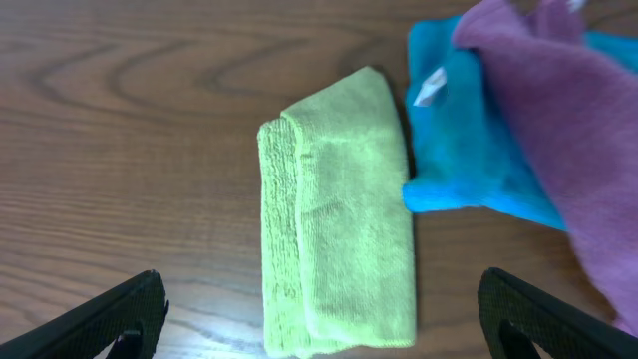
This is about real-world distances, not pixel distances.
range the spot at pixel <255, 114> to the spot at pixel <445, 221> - 19.2 centimetres
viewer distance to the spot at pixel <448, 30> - 27.7 centimetres
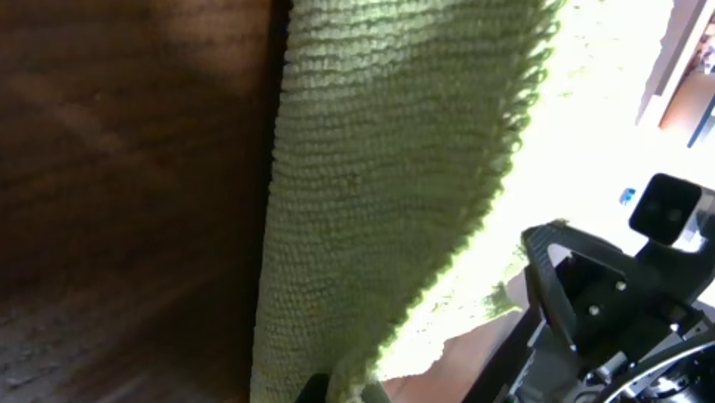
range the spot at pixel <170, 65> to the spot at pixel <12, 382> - 4.6 centimetres
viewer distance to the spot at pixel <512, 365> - 50.3 centimetres
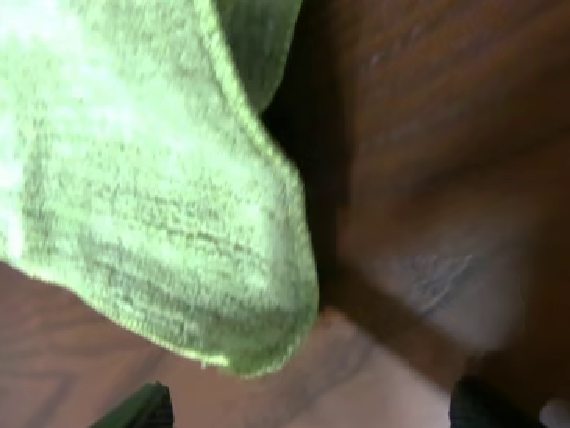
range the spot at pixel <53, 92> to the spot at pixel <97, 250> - 5.9 centimetres
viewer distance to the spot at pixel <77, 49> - 16.3 centimetres
